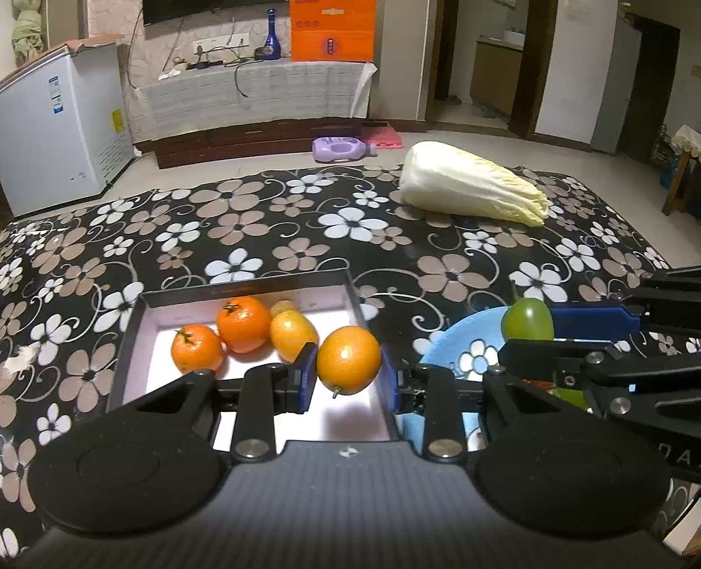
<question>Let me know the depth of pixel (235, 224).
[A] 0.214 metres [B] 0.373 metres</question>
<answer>[B]</answer>
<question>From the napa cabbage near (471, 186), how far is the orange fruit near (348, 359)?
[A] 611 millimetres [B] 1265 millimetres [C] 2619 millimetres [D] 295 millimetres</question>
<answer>[D]</answer>
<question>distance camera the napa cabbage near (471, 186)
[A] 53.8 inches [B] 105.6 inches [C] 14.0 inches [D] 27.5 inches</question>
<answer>[C]</answer>
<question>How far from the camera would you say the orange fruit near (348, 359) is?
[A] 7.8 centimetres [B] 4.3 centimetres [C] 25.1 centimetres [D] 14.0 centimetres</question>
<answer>[D]</answer>
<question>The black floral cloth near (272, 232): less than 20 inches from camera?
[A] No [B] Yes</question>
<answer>[B]</answer>
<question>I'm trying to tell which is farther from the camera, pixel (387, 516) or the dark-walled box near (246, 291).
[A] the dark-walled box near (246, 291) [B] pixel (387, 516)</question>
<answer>[A]</answer>
